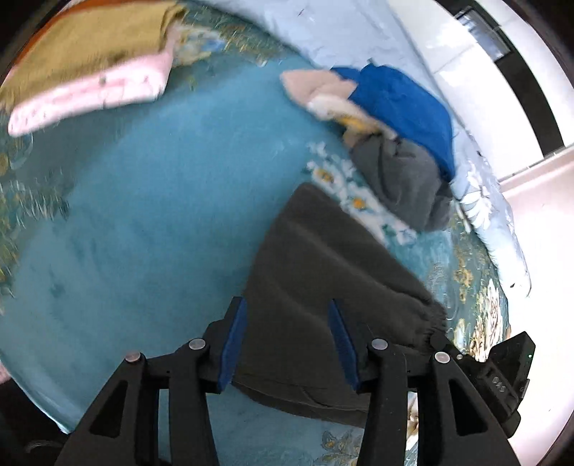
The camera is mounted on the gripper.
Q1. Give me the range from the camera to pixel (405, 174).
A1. about 29 cm

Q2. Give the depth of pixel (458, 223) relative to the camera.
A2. about 39 cm

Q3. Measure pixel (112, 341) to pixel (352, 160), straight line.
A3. about 35 cm

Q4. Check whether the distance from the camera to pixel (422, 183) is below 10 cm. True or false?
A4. false

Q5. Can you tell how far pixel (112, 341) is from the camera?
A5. about 12 cm

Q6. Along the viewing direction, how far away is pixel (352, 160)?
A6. about 29 cm

